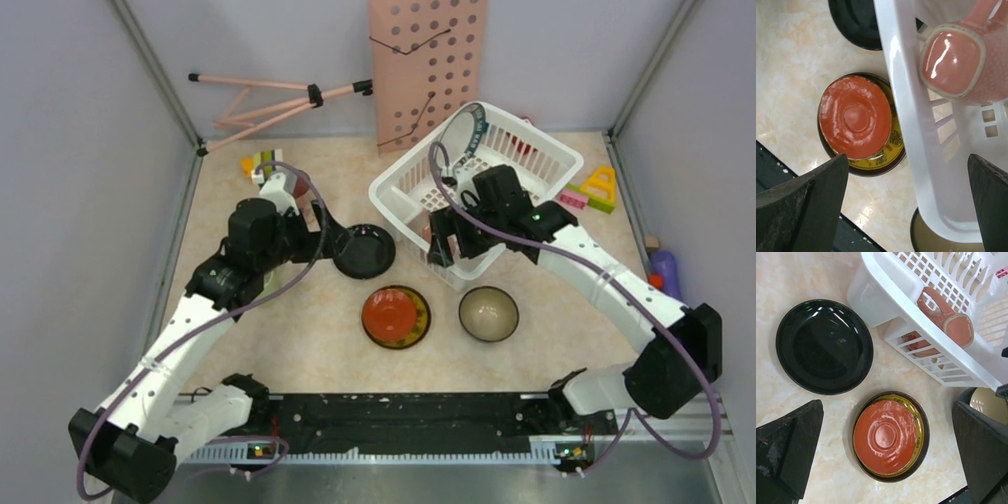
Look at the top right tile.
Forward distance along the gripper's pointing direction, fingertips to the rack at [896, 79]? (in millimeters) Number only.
55
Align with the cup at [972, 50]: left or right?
right
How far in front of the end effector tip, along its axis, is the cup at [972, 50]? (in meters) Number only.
0.059
